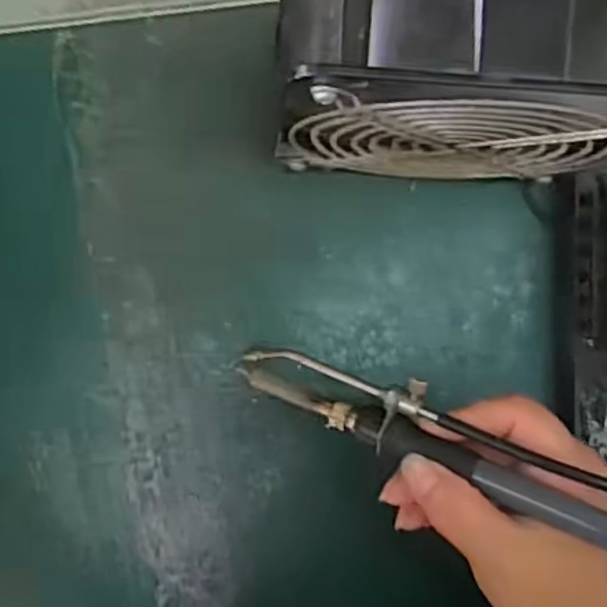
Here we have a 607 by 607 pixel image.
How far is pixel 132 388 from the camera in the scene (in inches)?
15.36

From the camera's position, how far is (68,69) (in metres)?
0.385

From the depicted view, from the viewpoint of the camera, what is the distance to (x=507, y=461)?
30.4 cm

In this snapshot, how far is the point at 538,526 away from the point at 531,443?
3.2cm

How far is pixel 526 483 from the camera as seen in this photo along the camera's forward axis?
0.299 m

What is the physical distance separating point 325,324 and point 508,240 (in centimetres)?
10.5

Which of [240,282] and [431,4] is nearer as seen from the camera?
[431,4]

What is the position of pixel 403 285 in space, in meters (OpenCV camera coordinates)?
(0.052, -0.009, 0.406)

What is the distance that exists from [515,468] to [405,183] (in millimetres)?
163

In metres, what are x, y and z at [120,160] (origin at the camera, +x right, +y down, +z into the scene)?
(-0.089, -0.069, 0.391)

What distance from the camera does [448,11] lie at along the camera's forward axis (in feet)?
0.848

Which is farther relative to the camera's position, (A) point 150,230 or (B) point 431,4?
(A) point 150,230

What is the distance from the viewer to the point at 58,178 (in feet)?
1.273

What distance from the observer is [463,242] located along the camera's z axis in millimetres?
410

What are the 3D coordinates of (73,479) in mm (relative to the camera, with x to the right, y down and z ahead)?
(-114, 88, 387)

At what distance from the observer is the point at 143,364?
1.285 ft

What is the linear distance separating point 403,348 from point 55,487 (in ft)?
0.618

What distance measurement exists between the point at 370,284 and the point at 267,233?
5.8 cm

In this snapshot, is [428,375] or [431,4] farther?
[428,375]

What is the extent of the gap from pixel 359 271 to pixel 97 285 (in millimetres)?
131

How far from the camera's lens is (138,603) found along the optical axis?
1.282ft
